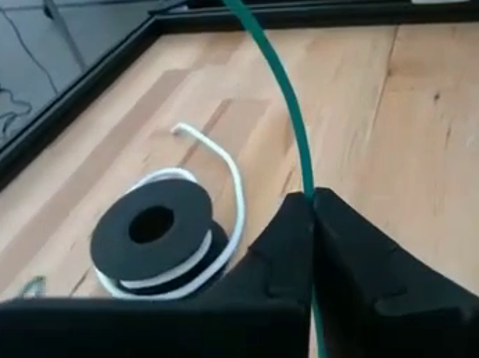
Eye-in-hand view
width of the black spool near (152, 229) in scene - 6 centimeters.
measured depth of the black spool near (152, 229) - 25 centimeters.
